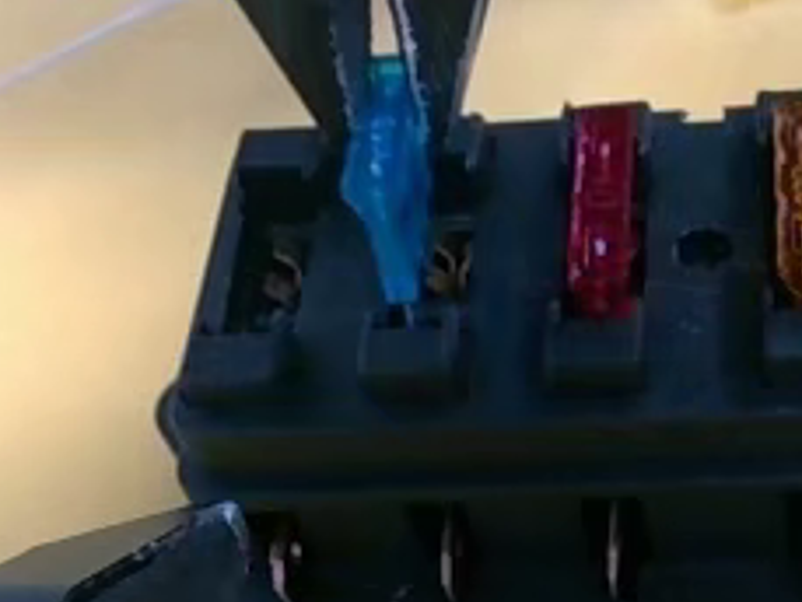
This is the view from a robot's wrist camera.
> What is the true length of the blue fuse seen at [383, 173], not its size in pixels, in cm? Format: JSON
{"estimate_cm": 2.2}
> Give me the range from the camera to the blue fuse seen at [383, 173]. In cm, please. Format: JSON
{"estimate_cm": 12.1}
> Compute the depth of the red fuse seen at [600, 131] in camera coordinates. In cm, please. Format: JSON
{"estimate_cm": 13.1}
